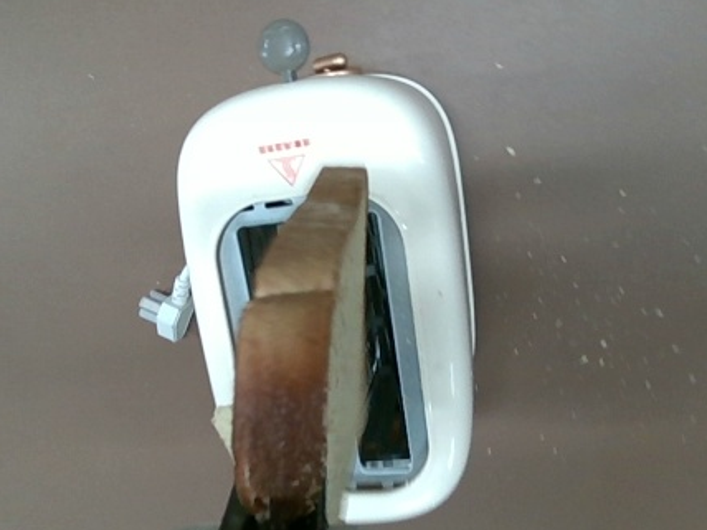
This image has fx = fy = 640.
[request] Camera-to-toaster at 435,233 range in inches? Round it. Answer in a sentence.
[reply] Its depth is about 11 inches.
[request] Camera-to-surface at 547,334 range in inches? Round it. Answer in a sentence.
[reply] Its depth is about 18 inches.
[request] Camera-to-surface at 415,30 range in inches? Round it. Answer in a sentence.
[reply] Its depth is about 16 inches.
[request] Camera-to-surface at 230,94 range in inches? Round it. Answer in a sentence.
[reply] Its depth is about 17 inches.
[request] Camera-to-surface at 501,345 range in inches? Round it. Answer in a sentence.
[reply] Its depth is about 18 inches.
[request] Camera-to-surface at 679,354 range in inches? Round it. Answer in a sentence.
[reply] Its depth is about 17 inches.
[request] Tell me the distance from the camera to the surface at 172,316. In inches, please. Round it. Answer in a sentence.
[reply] The depth is 18 inches.
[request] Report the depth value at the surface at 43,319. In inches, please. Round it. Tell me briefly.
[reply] 20 inches or so.
